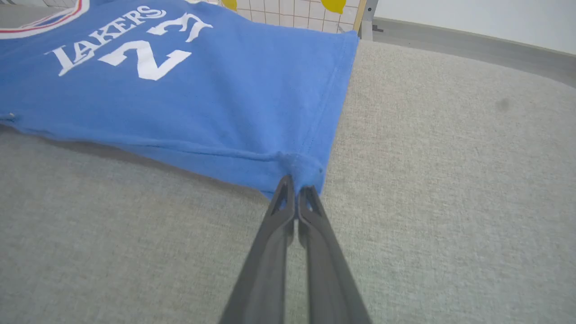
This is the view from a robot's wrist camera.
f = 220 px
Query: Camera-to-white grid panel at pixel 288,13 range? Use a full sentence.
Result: The white grid panel at pixel 288,13 is at a depth of 63.9 cm.
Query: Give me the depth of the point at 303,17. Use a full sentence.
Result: The distance from the camera to the point at 303,17 is 64.0 cm.
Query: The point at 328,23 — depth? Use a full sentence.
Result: Seen from the camera, the point at 328,23 lies at a depth of 63.5 cm.
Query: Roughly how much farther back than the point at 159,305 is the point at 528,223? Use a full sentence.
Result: Depth-wise, the point at 528,223 exceeds the point at 159,305 by 3.1 cm.
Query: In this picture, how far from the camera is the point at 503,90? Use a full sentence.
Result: In camera coordinates, the point at 503,90 has a depth of 22.7 cm.
